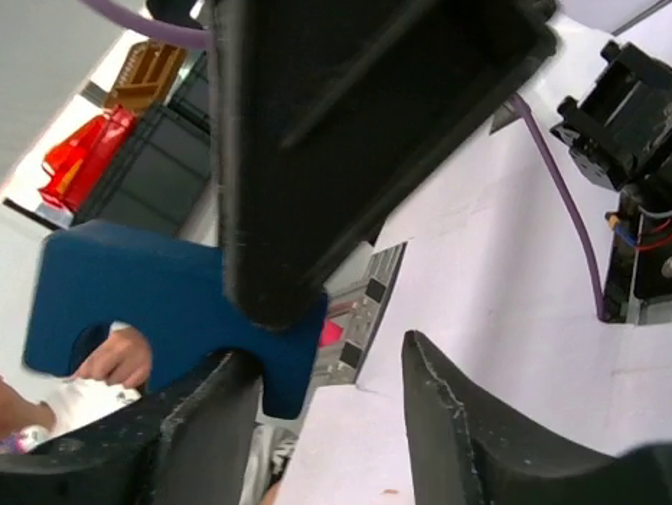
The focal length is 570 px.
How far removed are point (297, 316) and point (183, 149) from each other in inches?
95.88

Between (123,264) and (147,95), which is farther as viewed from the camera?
(147,95)

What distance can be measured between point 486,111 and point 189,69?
8.670 feet

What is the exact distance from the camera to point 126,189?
228.0 cm

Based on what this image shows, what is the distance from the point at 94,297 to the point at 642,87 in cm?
38.8

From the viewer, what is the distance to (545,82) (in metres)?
0.397

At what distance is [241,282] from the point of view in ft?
0.368

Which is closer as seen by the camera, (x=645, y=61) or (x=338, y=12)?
(x=338, y=12)

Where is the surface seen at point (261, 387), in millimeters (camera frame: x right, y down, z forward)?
(-18, 32, 133)

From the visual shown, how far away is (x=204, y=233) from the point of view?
93.56 inches

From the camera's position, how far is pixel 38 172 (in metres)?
2.447

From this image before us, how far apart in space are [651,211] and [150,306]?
45.2 centimetres

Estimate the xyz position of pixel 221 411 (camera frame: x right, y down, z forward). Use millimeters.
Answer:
(-21, 30, 105)

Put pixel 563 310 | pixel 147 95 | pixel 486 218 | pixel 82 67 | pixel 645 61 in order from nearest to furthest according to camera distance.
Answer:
1. pixel 645 61
2. pixel 563 310
3. pixel 486 218
4. pixel 147 95
5. pixel 82 67

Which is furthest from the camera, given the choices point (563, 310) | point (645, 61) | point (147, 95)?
point (147, 95)

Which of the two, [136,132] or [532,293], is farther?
[136,132]

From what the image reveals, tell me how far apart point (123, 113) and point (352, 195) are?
8.276ft

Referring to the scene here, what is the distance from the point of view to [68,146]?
234.1 cm

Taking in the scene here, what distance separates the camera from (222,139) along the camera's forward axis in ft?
0.370

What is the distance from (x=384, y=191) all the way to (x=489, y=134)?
78.7 centimetres

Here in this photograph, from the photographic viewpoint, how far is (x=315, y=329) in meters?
0.128

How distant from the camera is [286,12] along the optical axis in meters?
0.109

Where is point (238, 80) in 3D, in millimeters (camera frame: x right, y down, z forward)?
(-18, -32, 106)
